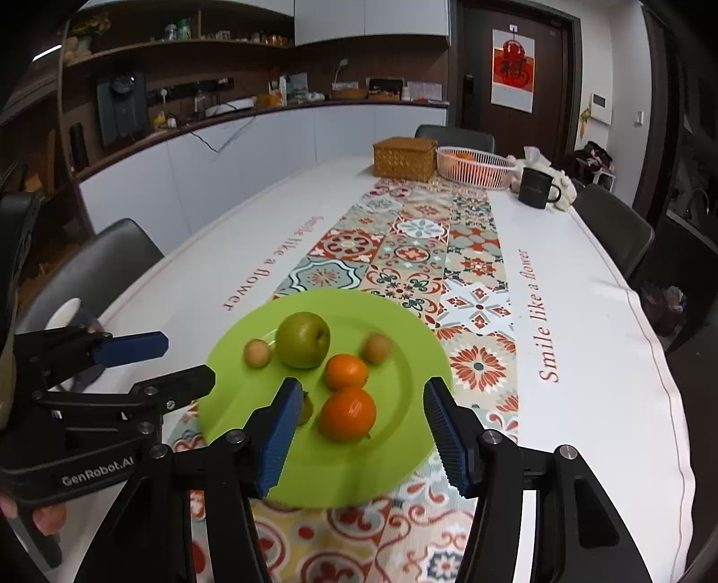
Query: If the black mug were knocked directly away from the orange at pixel (348, 415), would it slide toward the right or left edge of the picture? Answer in JSON.
Result: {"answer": "right"}
Query: Which sits closer to the frame's right border: the black mug or the orange at pixel (348, 415)? Answer in JSON.
Result: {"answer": "the black mug"}
Query: Pulled directly away from the camera, would the black mug lead the way ahead of the orange at pixel (348, 415)? Answer in JSON.
Result: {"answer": "yes"}
